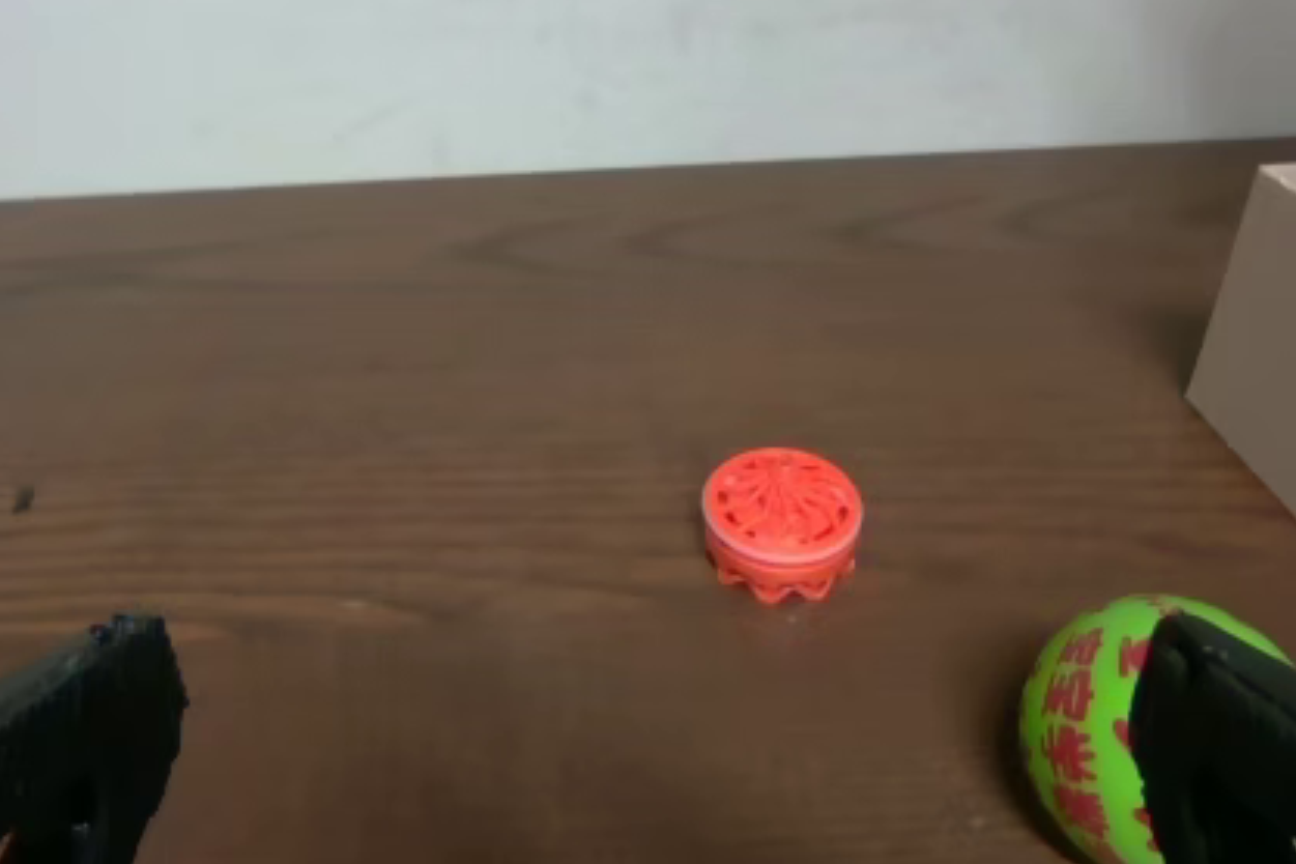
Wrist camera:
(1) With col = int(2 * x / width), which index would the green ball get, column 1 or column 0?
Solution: column 1
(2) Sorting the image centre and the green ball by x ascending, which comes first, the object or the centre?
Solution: the centre
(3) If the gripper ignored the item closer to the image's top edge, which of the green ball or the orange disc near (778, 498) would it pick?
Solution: the green ball
